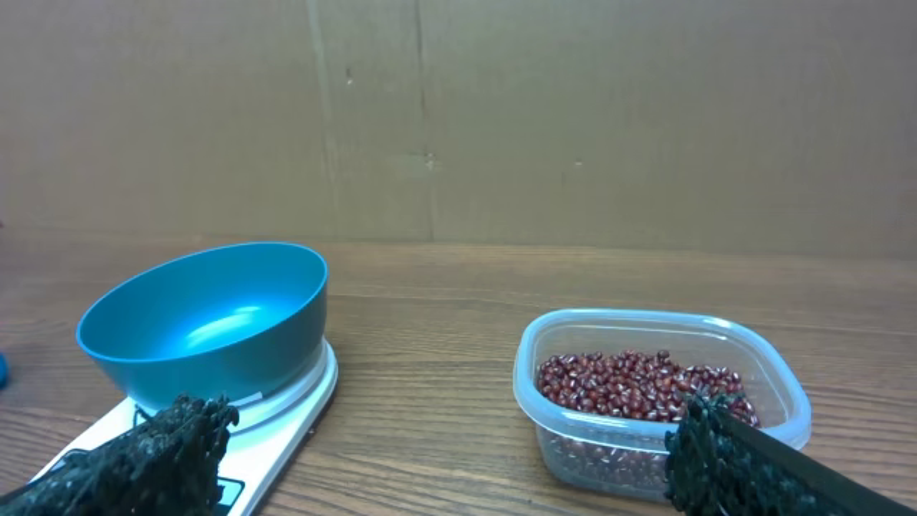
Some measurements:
Which one's nearer to the gripper jaws — the bowl located at <205, 330> or the scale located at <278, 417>? Answer: scale
